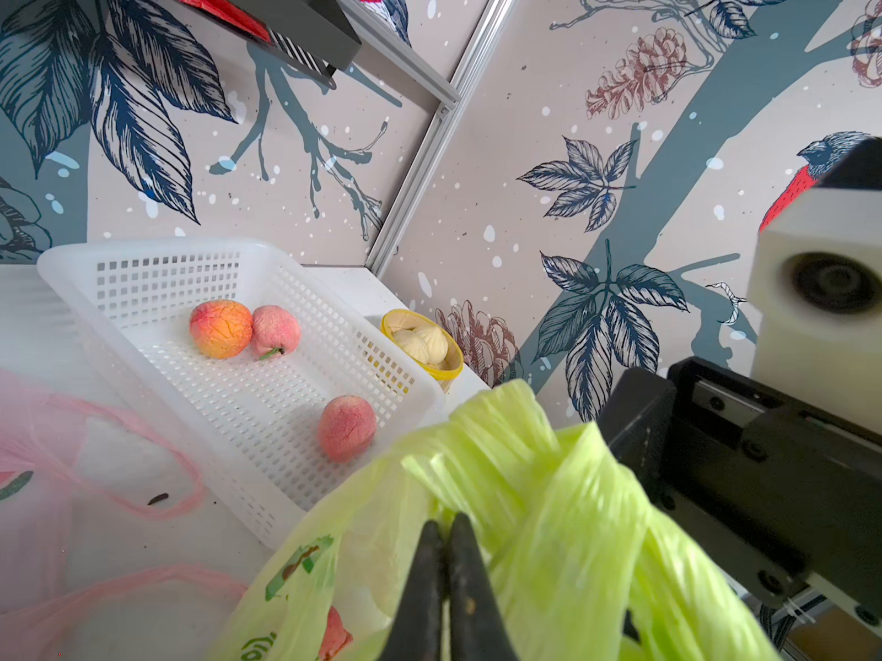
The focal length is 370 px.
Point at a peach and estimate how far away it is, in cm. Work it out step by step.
Pixel: (220, 320)
Endpoints: (220, 299), (220, 358)
Span in the image = 358 - 299 = 59 px
Real span ~ 6.6 cm
Depth = focal length * real span / span in the image = 370 * 6.6 / 59 = 41.4 cm
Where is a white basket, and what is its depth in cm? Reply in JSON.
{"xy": [238, 409], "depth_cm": 41.9}
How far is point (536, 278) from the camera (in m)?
0.796
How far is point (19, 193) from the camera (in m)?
0.429
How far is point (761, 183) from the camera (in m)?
0.595
